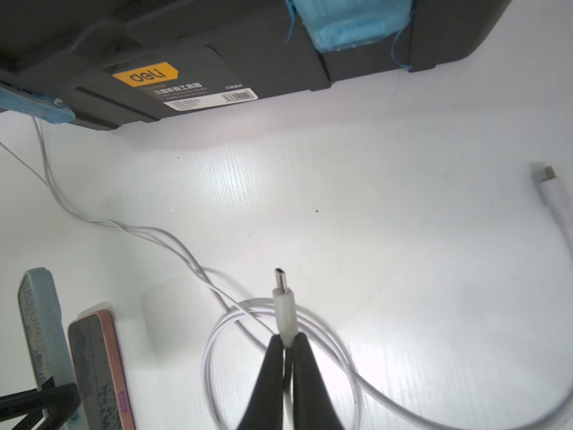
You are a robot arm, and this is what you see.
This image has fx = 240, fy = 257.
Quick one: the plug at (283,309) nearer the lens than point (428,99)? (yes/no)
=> yes
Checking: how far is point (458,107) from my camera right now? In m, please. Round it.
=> about 0.16 meters
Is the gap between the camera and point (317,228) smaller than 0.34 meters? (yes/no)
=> yes
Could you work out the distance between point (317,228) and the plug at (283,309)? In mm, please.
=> about 121 millimeters
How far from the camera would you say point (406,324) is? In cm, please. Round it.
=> about 17 centimeters
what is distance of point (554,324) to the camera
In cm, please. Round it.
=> about 14 centimeters
